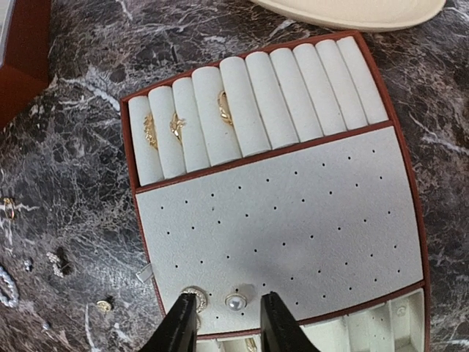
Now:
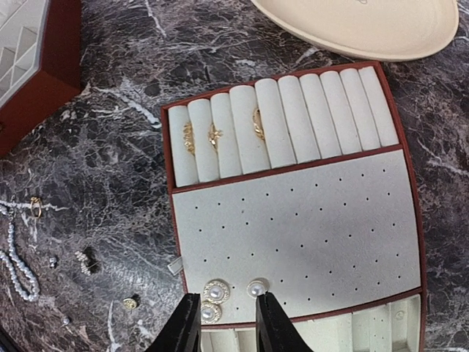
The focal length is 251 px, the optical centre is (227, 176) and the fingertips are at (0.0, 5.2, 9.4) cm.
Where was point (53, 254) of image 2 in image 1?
[28, 257]
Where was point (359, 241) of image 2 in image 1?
[350, 234]
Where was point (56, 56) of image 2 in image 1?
[22, 49]
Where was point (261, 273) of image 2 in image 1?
[239, 278]
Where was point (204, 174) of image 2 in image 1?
[169, 169]
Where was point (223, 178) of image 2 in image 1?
[190, 172]
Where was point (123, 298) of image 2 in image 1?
[97, 301]
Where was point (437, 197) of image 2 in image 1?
[434, 177]
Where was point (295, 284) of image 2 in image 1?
[280, 287]
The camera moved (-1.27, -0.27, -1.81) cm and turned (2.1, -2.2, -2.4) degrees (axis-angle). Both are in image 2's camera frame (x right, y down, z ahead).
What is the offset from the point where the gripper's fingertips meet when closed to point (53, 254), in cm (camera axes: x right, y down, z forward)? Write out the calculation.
Match in image 1: (28, 257)
Lens distortion: too large to triangulate
Depth: about 20.6 cm
Right of the camera: about -17.8 cm
Down from the camera: about 8.0 cm
From the fingertips = (right, down, depth) - fingertips = (-17.8, 8.0, 20.6) - (0.0, 5.2, 9.4) = (-17.8, 2.8, 11.2) cm
Between the fingers? no
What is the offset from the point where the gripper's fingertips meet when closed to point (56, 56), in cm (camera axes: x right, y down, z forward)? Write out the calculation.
Match in image 1: (22, 49)
Lens distortion: too large to triangulate
Depth: about 19.0 cm
Right of the camera: about -17.0 cm
Down from the camera: about -12.0 cm
From the fingertips = (right, down, depth) - fingertips = (-17.0, -12.0, 19.0) - (0.0, 5.2, 9.4) = (-17.0, -17.2, 9.6) cm
Between the fingers? no
